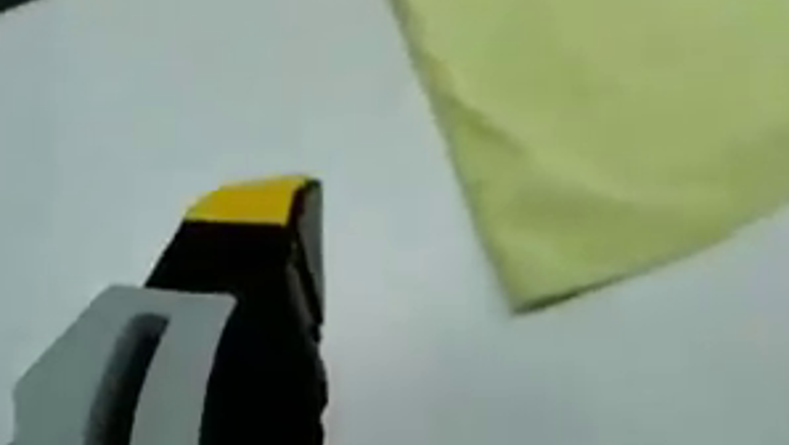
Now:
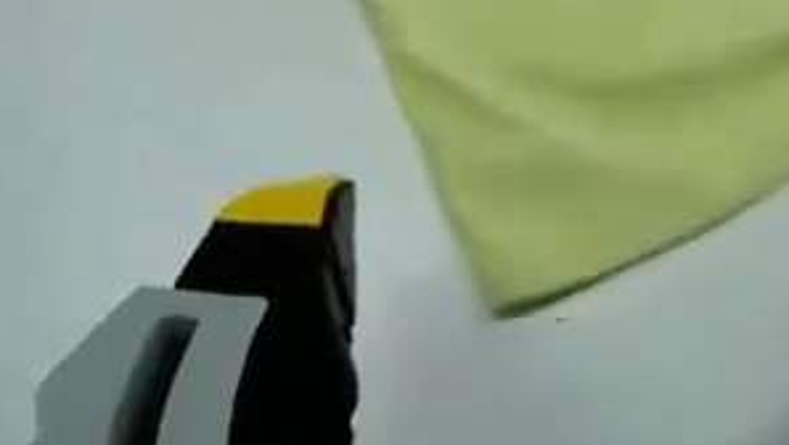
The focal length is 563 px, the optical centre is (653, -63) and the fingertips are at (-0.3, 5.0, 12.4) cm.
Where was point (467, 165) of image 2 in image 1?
[503, 199]
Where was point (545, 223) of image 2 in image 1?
[567, 238]
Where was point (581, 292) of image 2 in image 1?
[592, 298]
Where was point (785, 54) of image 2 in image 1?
[780, 115]
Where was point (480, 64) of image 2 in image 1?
[514, 111]
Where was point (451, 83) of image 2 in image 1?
[491, 129]
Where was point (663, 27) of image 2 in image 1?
[678, 90]
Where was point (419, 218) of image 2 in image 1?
[459, 241]
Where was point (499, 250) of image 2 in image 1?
[525, 265]
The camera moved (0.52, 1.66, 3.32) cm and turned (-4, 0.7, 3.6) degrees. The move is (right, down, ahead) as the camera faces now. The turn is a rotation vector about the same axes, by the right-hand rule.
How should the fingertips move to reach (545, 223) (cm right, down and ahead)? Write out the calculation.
Match in image 1: (567, 238)
Lens distortion: noticeable, but triangulation still works here
Corrected for the turn = (567, 238) rotated by (4, -0.7, -3.6) degrees = (580, 194)
Disparity in x = 580 − 545 = 35 px
Pixels from centre = 580 − 653 = -73 px
Depth = (focal length × move right − pixels from centre × move ahead) ÷ disparity = (563 × 0.52 − (-73) × 3.32) ÷ 35 = (292.76 − (-242.36)) ÷ 35 = 535.12 ÷ 35 = 15.3 cm
Right of the camera ≈ -3.3 cm
Down from the camera ≈ 8.7 cm
From the fingertips = (right, down, depth) − fingertips = (-3.3, 8.7, 15.3) − (-0.3, 5.0, 12.4) = (-3.0, 3.7, 2.9) cm
Would the fingertips close on that exact spot? no
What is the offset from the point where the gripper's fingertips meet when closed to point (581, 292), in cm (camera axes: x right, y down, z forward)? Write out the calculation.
Match in image 1: (592, 298)
Lens distortion: too large to triangulate
Depth ≈ 14.5 cm
Right of the camera ≈ -2.2 cm
Down from the camera ≈ 10.8 cm
From the fingertips = (right, down, depth) − fingertips = (-2.2, 10.8, 14.5) − (-0.3, 5.0, 12.4) = (-1.9, 5.8, 2.1) cm
Would the fingertips close on that exact spot? no
